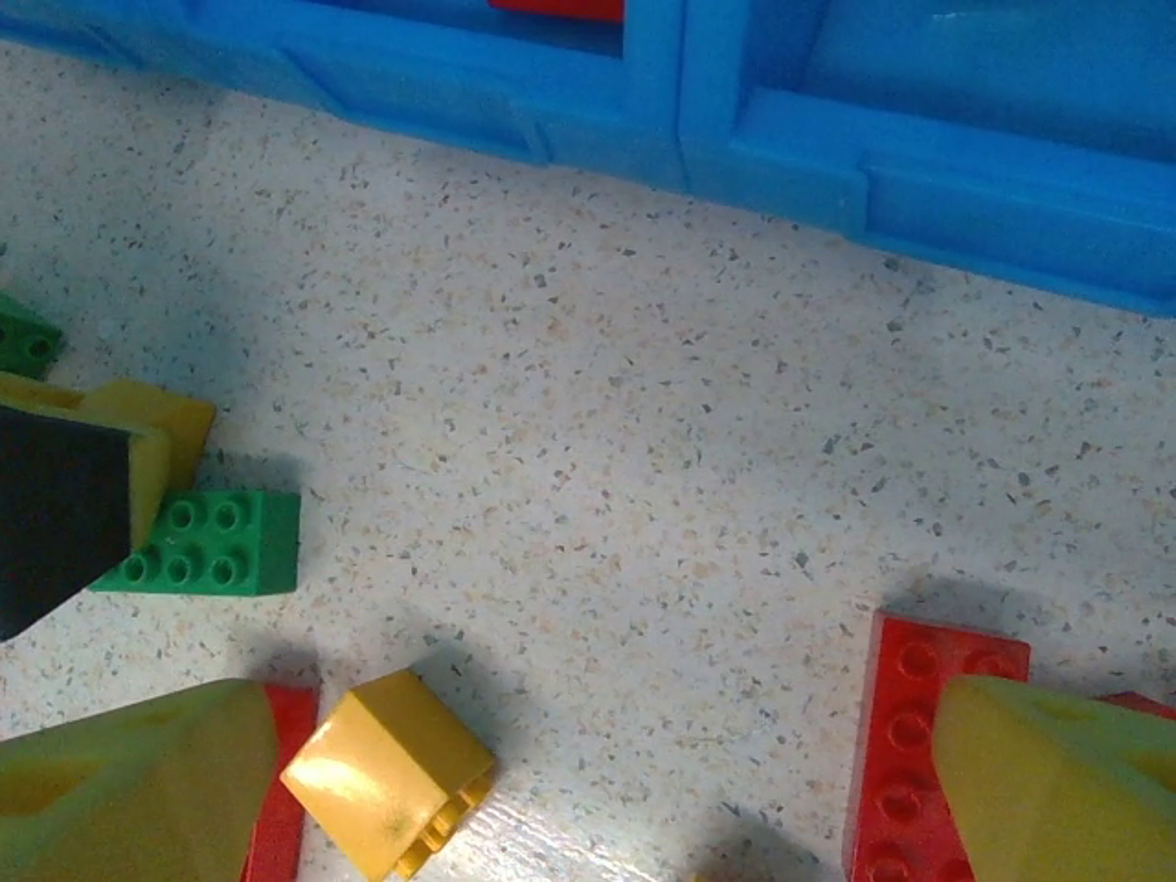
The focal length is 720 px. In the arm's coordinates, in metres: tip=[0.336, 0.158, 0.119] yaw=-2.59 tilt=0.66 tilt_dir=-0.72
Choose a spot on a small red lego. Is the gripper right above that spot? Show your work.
Small red lego: at (901, 831)
Where the gripper would land: (689, 636)
Offset right in the image: about 0.049 m
Offset up in the image: about -0.041 m
Image right, in the arm's axes = (cos(yaw), sin(yaw)) = (cos(-2.59), sin(-2.59)) = (-0.852, -0.524)
Image up, in the arm's axes = (-sin(yaw), cos(yaw)) = (0.524, -0.852)
Move = offset right * image right + offset up * image up = 0.049 * (-0.852, -0.524) + (-0.041) * (0.524, -0.852) = (-0.063, 0.009) m
Goal = tip + move = (0.336, 0.158) + (-0.063, 0.009) = (0.273, 0.167) m
Distance to move = sqrt((-0.063)^2 + 0.009^2) = 0.064 m
Lined up (within 0.02 m)? 0.064 >= 0.02, so no
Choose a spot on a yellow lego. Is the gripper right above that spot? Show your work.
Yellow lego: at (390, 772)
Where the gripper would land: (689, 636)
Offset right in the image: about -0.072 m
Offset up in the image: about -0.032 m
Image right, in the arm's axes = (cos(yaw), sin(yaw)) = (cos(-2.59), sin(-2.59)) = (-0.852, -0.524)
Image up, in the arm's axes = (-sin(yaw), cos(yaw)) = (0.524, -0.852)
Move = offset right * image right + offset up * image up = -0.072 * (-0.852, -0.524) + (-0.032) * (0.524, -0.852) = (0.045, 0.065) m
Goal = tip + move = (0.336, 0.158) + (0.045, 0.065) = (0.381, 0.223) m
Distance to move = sqrt(0.045^2 + 0.065^2) = 0.079 m
Lined up (within 0.02 m)? 0.079 >= 0.02, so no
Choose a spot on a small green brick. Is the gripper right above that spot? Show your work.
Small green brick: at (223, 542)
Where the gripper would land: (689, 636)
Offset right in the image: about -0.136 m
Offset up in the image: about 0.027 m
Image right, in the arm's axes = (cos(yaw), sin(yaw)) = (cos(-2.59), sin(-2.59)) = (-0.852, -0.524)
Image up, in the arm's axes = (-sin(yaw), cos(yaw)) = (0.524, -0.852)
Move = offset right * image right + offset up * image up = -0.136 * (-0.852, -0.524) + 0.027 * (0.524, -0.852) = (0.130, 0.048) m
Goal = tip + move = (0.336, 0.158) + (0.130, 0.048) = (0.466, 0.206) m
Distance to move = sqrt(0.130^2 + 0.048^2) = 0.139 m
Lined up (within 0.02 m)? 0.139 >= 0.02, so no
